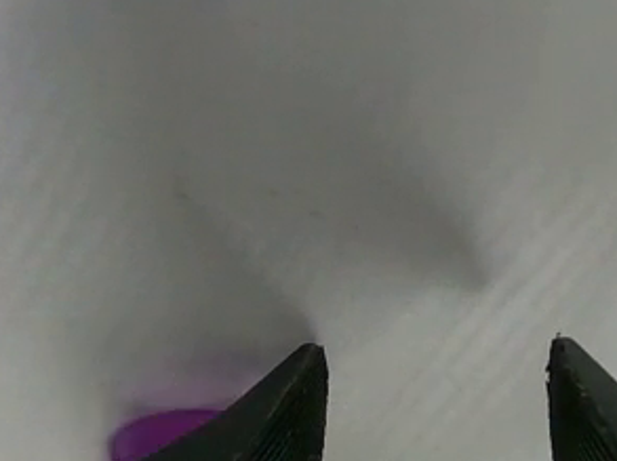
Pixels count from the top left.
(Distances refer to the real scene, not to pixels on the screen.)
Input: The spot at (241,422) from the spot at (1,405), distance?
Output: Roughly 53 mm in a straight line.
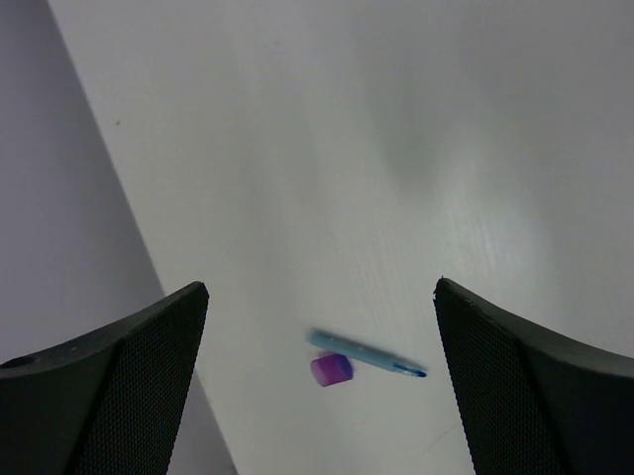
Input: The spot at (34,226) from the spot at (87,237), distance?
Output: Roughly 52 mm in a straight line.
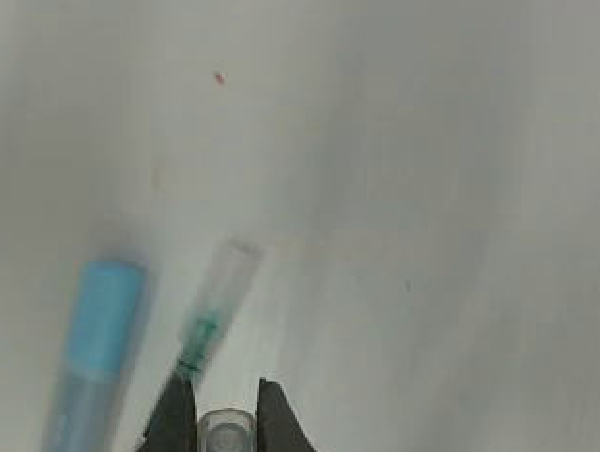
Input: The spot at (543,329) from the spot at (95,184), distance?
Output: Roughly 184 mm in a straight line.
